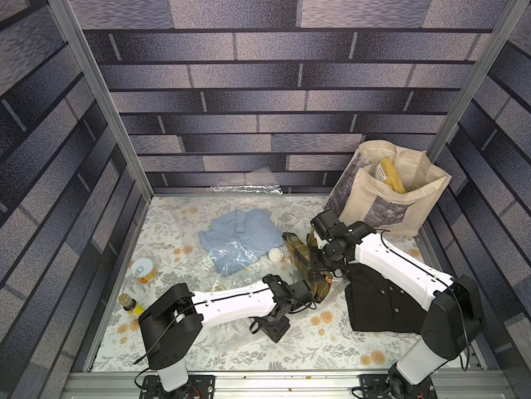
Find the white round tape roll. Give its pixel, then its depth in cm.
(141, 268), 93.4 cm
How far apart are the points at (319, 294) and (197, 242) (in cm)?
51.1
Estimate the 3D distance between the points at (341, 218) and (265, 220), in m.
0.298
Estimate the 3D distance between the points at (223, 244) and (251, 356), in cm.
39.8
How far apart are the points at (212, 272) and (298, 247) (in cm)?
33.4
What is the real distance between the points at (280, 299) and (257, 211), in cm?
61.7
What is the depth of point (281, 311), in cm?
60.6
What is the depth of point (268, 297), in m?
0.569
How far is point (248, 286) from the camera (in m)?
0.568
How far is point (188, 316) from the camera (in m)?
0.487
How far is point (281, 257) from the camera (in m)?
1.019
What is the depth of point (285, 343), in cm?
83.7
